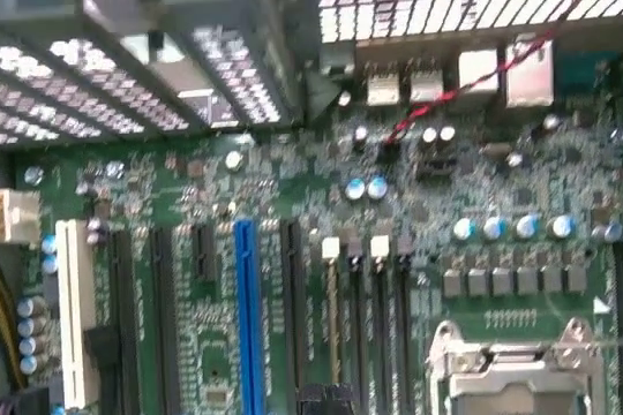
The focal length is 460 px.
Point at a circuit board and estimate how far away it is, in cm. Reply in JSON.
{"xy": [462, 262], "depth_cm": 20.2}
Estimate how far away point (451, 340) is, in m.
0.202
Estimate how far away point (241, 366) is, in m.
0.209
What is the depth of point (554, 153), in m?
0.199
